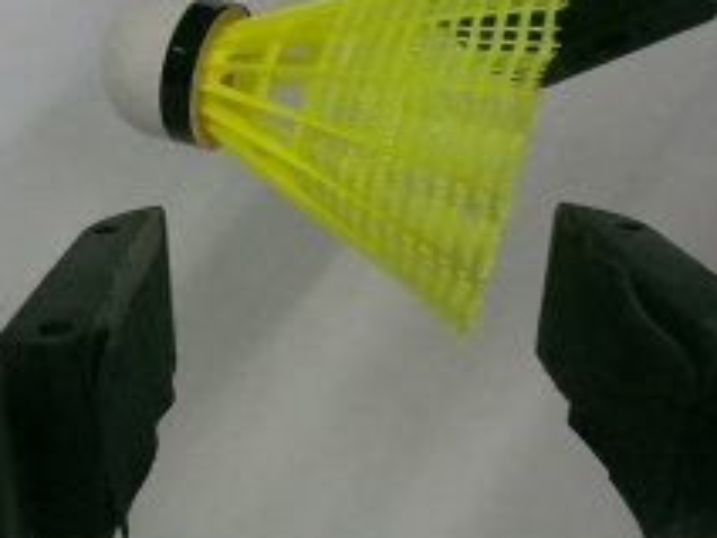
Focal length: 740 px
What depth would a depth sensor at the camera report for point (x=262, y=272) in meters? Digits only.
0.209
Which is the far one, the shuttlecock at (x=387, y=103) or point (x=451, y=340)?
point (x=451, y=340)
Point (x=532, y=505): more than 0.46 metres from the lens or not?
No
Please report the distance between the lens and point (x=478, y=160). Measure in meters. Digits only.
0.111
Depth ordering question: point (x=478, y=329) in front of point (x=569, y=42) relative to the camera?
No
